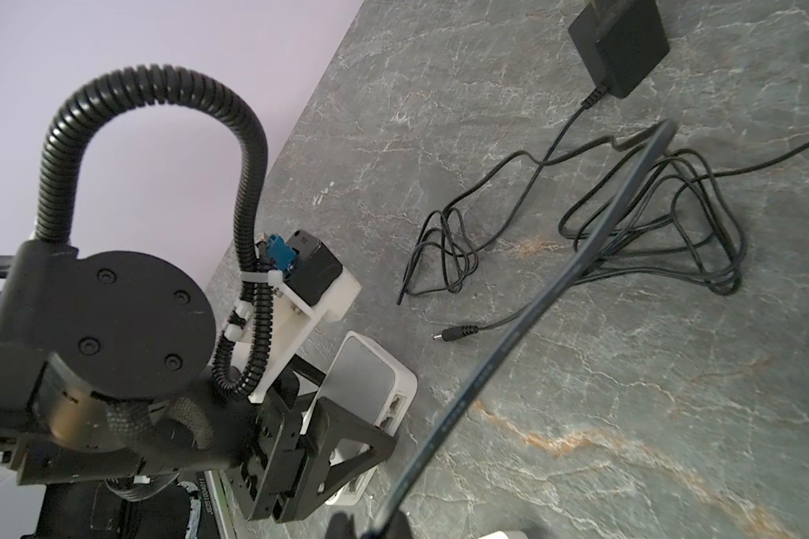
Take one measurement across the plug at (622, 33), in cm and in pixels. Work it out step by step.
Physical size ≈ 5.5 cm
Opposite edges: (586, 1), (656, 64)
Size in pixels = sqrt((656 - 586)^2 + (64 - 1)^2) = 94 px
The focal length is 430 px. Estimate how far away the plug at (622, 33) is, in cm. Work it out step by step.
Depth = focal length * physical size / size in pixels = 430 * 5.5 / 94 = 25.2 cm
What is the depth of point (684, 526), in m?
0.181
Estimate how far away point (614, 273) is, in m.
0.217
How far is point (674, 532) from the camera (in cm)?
18.3
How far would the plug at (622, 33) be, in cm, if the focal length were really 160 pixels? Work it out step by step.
Depth = focal length * physical size / size in pixels = 160 * 5.5 / 94 = 9.4 cm
